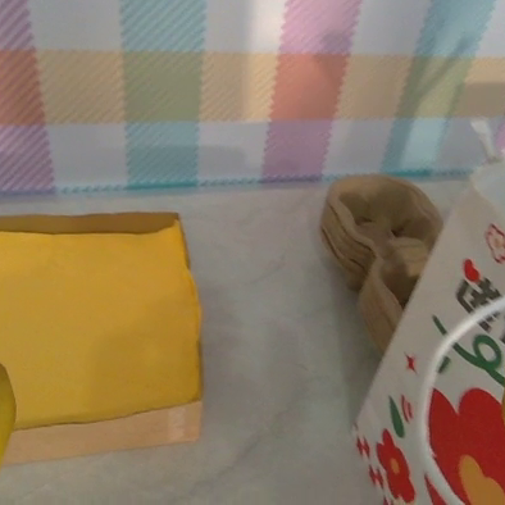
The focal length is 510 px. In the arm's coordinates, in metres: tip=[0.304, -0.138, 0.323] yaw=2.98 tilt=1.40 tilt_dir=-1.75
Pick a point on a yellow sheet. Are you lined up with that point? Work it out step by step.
Yellow sheet: at (87, 315)
Going straight down, the gripper lands: below the picture
Gap right in the picture ≈ -0.106 m
Gap up in the picture ≈ 0.236 m
Picture right, in the arm's axes = (cos(yaw), sin(yaw)) = (cos(2.98), sin(2.98)) = (-0.987, 0.161)
Picture up, in the arm's axes = (-sin(yaw), cos(yaw)) = (-0.161, -0.987)
Move = gap right * picture right + gap up * picture up = -0.106 * (-0.987, 0.161) + 0.236 * (-0.161, -0.987) = (0.067, -0.250) m
Goal = tip + move = (0.304, -0.138) + (0.067, -0.250) = (0.371, -0.388) m
Distance to move = sqrt(0.067^2 + (-0.250)^2) = 0.259 m
Lined up (within 0.02 m)? 0.259 >= 0.02, so no
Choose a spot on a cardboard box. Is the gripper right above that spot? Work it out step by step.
Cardboard box: at (176, 424)
Going straight down, the gripper lands: below the picture
Gap right in the picture ≈ -0.021 m
Gap up in the picture ≈ 0.145 m
Picture right, in the arm's axes = (cos(yaw), sin(yaw)) = (cos(2.98), sin(2.98)) = (-0.987, 0.161)
Picture up, in the arm's axes = (-sin(yaw), cos(yaw)) = (-0.161, -0.987)
Move = gap right * picture right + gap up * picture up = -0.021 * (-0.987, 0.161) + 0.145 * (-0.161, -0.987) = (-0.003, -0.146) m
Goal = tip + move = (0.304, -0.138) + (-0.003, -0.146) = (0.301, -0.284) m
Distance to move = sqrt((-0.003)^2 + (-0.146)^2) = 0.146 m
Lined up (within 0.02 m)? 0.146 >= 0.02, so no
